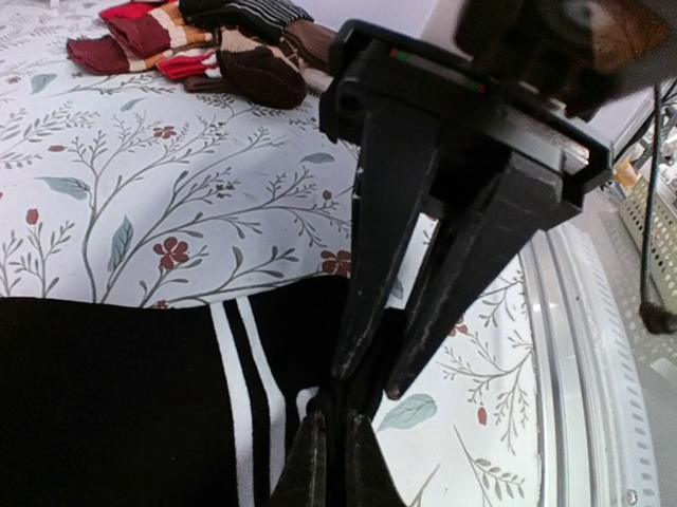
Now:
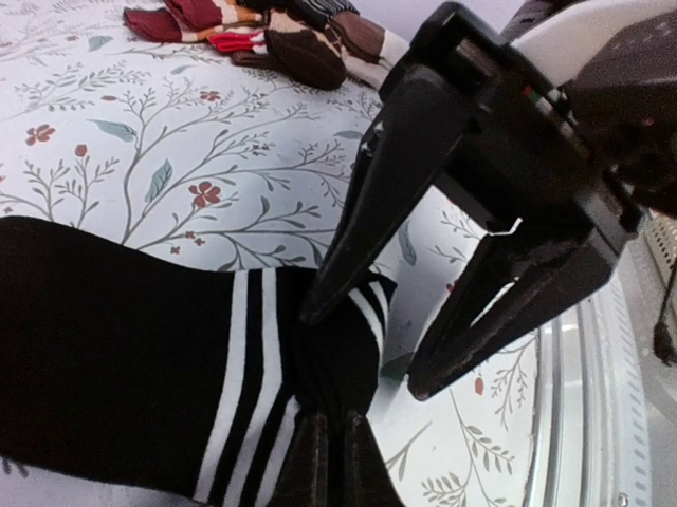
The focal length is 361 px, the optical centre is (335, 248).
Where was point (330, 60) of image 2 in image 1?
[289, 77]
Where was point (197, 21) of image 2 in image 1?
[144, 48]
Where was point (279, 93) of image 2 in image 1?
[238, 119]
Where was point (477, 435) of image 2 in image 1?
[486, 467]
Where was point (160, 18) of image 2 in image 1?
[105, 47]
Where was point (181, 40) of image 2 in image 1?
[129, 70]
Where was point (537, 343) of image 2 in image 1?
[534, 357]
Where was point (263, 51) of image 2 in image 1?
[217, 74]
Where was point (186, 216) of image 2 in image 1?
[155, 282]
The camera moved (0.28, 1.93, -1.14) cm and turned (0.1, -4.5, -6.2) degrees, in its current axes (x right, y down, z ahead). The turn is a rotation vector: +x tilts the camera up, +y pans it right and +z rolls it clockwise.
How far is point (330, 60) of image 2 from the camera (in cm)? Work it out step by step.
Same point in image 1: (289, 77)
Lens distortion: too large to triangulate
Estimated depth ≈ 24.4 cm
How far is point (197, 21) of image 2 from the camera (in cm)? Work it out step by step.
Same point in image 1: (144, 48)
Lens distortion: too large to triangulate
Estimated depth ≈ 23.0 cm
